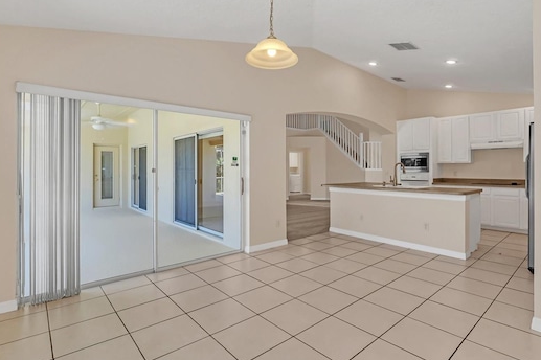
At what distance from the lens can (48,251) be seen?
3.28 m

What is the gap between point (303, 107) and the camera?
216 inches

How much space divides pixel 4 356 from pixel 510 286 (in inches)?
185

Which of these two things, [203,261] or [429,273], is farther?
[203,261]

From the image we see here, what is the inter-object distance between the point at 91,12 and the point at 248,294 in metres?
3.27

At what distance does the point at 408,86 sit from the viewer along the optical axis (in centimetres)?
711

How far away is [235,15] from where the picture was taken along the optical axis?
3623 mm

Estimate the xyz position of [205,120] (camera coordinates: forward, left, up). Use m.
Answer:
(5.38, 1.11, 1.04)

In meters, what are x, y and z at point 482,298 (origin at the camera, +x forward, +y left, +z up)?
(3.06, -2.18, -1.21)

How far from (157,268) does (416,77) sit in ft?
19.5

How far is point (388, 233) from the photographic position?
5283 millimetres

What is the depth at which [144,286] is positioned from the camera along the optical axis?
146 inches

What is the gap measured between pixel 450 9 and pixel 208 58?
3.12m

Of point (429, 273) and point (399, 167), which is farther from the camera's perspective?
point (399, 167)

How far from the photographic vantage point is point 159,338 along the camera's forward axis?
8.41 ft

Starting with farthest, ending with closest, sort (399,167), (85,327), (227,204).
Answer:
(399,167) > (227,204) > (85,327)

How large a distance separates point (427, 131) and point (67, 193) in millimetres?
6840

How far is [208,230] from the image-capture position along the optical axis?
587 cm

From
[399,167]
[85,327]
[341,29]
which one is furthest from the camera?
[399,167]

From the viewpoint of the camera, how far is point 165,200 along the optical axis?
650cm

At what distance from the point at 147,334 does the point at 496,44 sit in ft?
17.3

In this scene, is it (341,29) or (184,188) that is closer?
(341,29)

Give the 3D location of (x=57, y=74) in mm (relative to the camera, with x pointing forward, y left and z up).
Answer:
(3284, 2198, 1096)
